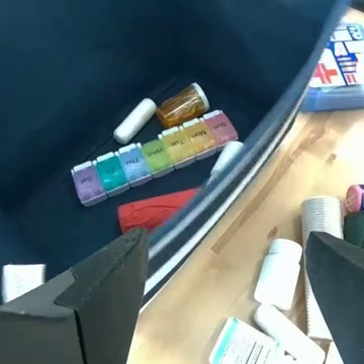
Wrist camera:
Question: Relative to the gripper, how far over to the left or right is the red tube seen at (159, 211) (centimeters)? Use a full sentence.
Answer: Relative to the jaws, the side-to-side position of the red tube seen at (159, 211) is 5.6 centimeters left.

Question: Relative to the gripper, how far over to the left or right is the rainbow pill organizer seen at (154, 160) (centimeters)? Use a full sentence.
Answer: Relative to the jaws, the side-to-side position of the rainbow pill organizer seen at (154, 160) is 6.8 centimeters left.

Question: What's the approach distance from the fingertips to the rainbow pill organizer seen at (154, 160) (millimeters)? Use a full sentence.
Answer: Measured along the approach axis, the fingertips are short of the rainbow pill organizer seen at (154, 160) by 322 millimeters.

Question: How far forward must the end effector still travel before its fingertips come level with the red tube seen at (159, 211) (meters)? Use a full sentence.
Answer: Moving straight along its axis, the tool tip reaches the level of the red tube seen at (159, 211) after 0.259 meters.

